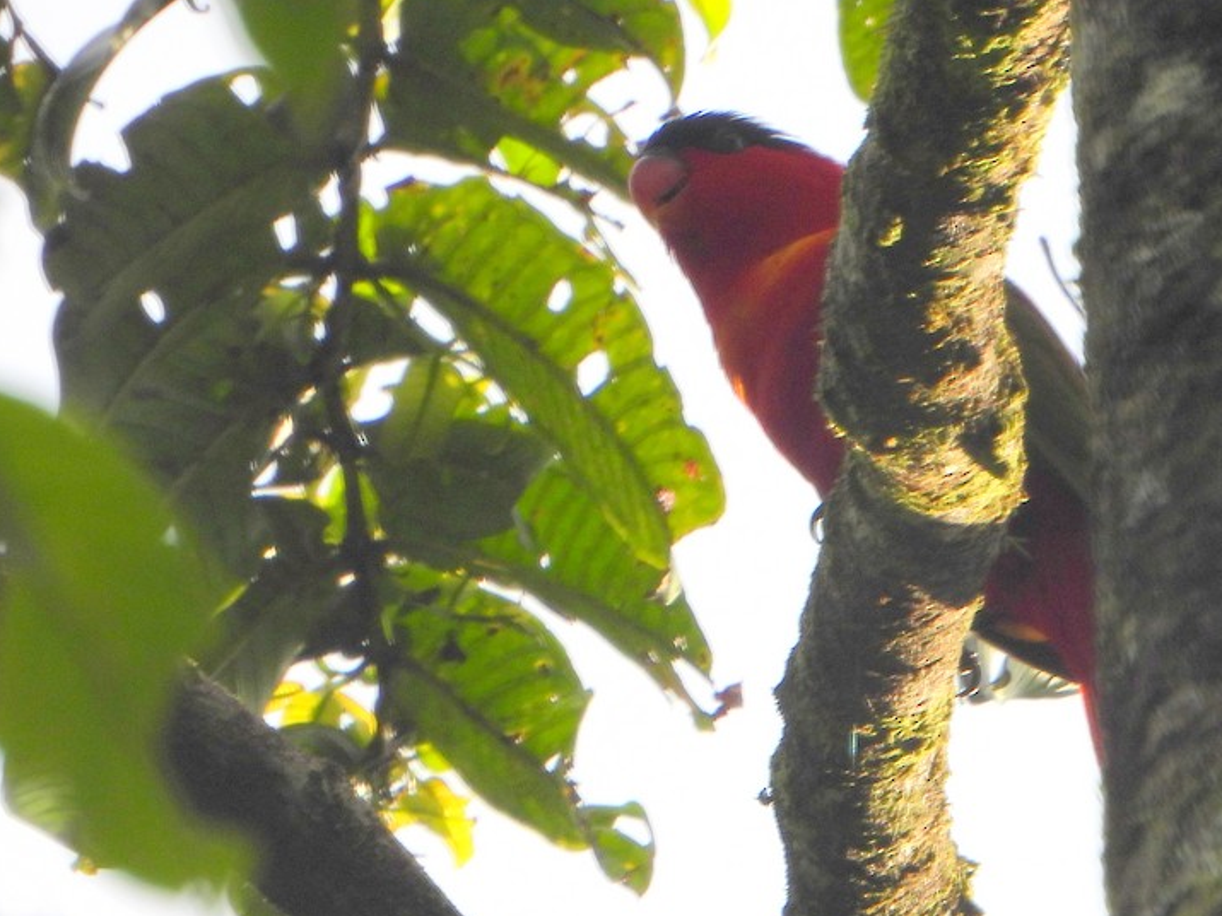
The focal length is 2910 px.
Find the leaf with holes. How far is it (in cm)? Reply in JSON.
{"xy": [188, 301], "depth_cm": 68.8}
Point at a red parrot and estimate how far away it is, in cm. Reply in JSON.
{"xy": [771, 359], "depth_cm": 90.4}
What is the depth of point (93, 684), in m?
0.336
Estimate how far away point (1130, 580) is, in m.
0.483
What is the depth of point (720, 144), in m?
1.043
